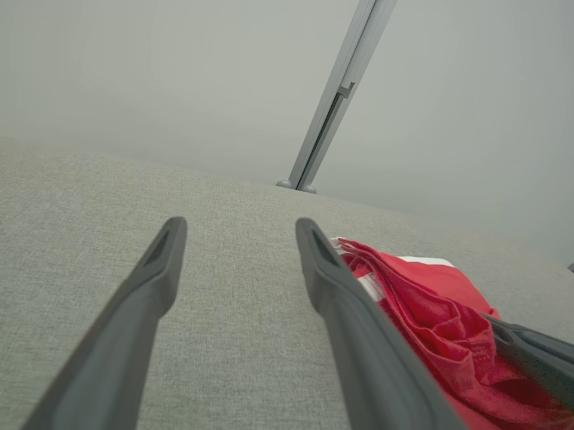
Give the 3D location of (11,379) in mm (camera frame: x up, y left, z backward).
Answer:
(-90, 147, -137)

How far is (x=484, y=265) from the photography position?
0.427 m

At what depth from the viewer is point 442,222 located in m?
0.514

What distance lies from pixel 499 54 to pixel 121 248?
821 mm

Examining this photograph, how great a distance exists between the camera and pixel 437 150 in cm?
77.3

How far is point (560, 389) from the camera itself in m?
0.166

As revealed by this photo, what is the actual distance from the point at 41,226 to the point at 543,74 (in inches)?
38.25

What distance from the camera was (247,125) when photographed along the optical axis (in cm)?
65.6

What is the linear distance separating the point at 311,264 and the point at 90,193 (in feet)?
0.920

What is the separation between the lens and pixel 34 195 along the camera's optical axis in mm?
245

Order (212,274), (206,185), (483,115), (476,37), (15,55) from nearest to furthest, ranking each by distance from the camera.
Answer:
1. (212,274)
2. (206,185)
3. (15,55)
4. (476,37)
5. (483,115)

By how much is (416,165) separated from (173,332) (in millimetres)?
753

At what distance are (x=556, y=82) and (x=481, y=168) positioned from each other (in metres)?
0.243

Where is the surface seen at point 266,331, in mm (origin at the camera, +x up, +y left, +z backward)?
(-85, 15, -216)

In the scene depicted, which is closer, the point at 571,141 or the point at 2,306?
the point at 2,306

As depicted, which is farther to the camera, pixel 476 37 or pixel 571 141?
pixel 571 141

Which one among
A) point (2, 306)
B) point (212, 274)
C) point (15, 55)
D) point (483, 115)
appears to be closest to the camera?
point (2, 306)

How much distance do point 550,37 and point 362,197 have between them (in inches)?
20.53

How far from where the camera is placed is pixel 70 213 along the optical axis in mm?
241

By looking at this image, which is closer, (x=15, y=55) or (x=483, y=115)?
(x=15, y=55)

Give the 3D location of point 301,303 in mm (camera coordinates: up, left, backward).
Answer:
(-74, -11, -249)

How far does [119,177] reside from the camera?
319 mm

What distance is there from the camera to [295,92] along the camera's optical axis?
0.633m
